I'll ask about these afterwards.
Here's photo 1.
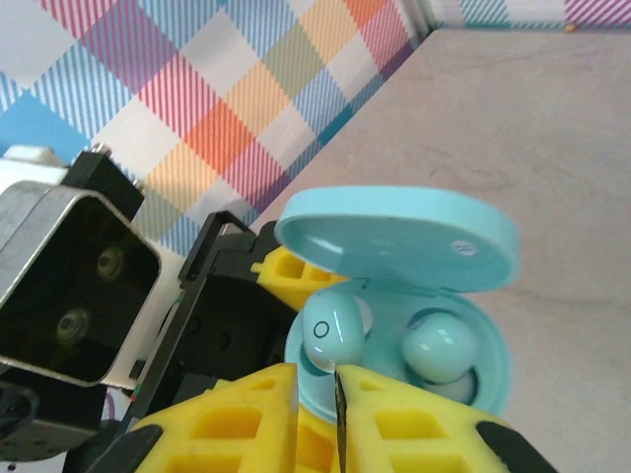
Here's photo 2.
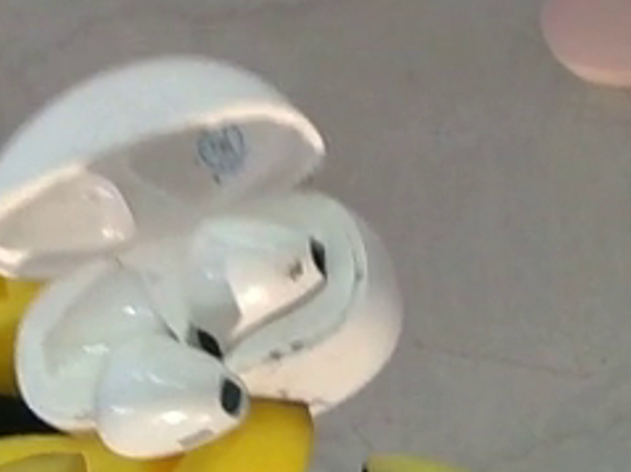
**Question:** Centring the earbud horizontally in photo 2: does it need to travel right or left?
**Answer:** Right

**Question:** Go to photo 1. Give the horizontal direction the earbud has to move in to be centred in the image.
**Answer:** Left

